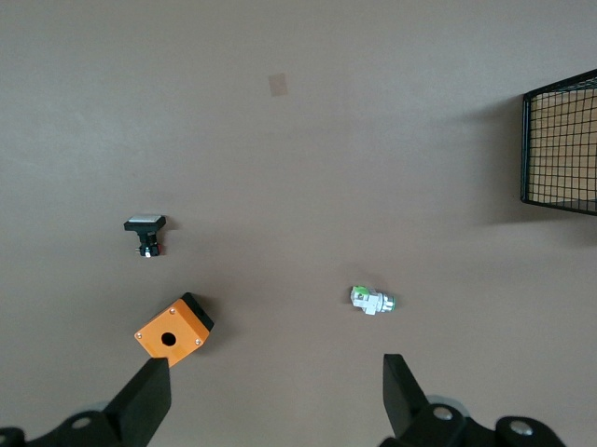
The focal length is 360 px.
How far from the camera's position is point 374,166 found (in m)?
0.535

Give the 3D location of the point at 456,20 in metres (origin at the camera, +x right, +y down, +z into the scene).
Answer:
(0.214, -0.286, 0.495)

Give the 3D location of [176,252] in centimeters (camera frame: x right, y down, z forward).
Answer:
(-19.6, 4.0, 56.8)

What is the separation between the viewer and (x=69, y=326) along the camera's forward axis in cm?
59.7

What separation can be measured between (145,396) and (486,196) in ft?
1.778

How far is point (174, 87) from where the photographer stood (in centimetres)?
51.9

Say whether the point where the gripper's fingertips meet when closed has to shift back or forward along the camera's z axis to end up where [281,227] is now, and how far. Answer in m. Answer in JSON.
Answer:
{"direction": "forward", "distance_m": 0.392}

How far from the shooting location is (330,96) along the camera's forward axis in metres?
0.518

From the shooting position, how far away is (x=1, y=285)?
0.585m

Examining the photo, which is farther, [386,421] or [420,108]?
[386,421]

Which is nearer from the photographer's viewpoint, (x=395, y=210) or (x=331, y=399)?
(x=395, y=210)

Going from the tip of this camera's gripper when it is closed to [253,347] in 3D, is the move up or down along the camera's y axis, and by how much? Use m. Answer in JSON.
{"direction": "down", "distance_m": 0.137}

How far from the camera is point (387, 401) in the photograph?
14.2 centimetres

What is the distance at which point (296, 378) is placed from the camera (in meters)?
0.606

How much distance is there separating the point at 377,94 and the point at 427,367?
44.3 centimetres

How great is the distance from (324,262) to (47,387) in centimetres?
52.8

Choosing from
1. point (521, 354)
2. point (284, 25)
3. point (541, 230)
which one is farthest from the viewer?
point (521, 354)

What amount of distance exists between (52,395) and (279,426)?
1.304 ft

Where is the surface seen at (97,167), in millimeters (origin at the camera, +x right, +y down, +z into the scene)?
(-309, -92, 544)

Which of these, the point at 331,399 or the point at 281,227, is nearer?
the point at 281,227

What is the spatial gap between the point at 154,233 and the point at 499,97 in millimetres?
540

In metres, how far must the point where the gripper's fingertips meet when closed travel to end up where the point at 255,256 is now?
0.407

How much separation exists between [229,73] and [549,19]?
0.448m

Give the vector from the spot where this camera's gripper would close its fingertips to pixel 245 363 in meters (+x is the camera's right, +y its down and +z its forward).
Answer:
(-0.083, 0.166, 0.439)

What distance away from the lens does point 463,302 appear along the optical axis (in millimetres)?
573

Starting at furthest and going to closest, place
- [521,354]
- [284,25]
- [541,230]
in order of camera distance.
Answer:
[521,354] → [541,230] → [284,25]

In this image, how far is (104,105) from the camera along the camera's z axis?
1.728 feet
